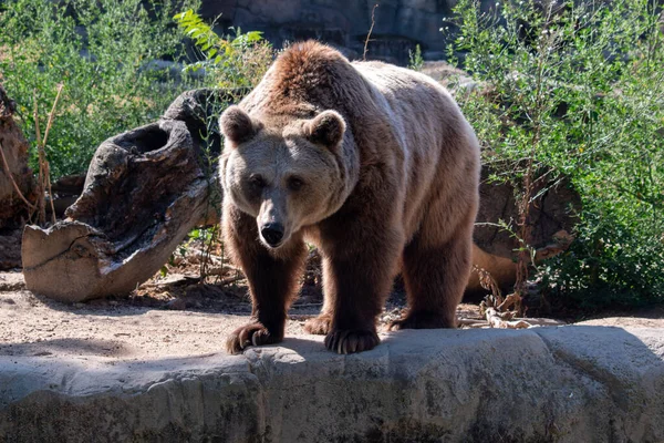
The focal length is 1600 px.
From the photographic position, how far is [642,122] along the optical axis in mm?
13453

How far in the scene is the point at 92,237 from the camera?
39.0 ft

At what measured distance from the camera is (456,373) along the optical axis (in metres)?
7.86

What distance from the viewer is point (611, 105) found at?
13.7 m

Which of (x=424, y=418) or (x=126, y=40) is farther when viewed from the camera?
(x=126, y=40)

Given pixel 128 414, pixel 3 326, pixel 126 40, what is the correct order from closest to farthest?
pixel 128 414 → pixel 3 326 → pixel 126 40

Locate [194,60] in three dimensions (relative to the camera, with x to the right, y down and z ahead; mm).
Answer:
(-3466, -4050, 40187)

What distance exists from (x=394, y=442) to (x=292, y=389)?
558 mm

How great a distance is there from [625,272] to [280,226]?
639 centimetres

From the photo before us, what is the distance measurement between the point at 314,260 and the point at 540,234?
2141mm

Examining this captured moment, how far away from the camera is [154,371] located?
7.31 meters

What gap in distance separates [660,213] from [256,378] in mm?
6995

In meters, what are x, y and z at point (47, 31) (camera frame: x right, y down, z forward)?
(-3.22, -2.14, 18.03)

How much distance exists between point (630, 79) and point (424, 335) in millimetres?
6165

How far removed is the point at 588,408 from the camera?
8.18 meters

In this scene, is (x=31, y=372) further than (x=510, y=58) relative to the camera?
No

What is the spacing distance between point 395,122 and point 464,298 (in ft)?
20.5

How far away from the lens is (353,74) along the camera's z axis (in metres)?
8.95

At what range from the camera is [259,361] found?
773 centimetres

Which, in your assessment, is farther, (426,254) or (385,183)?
(426,254)

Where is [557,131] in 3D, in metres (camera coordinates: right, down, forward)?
(1.91, -0.76, 13.52)

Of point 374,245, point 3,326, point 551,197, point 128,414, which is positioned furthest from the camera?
point 551,197

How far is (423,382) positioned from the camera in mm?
7680
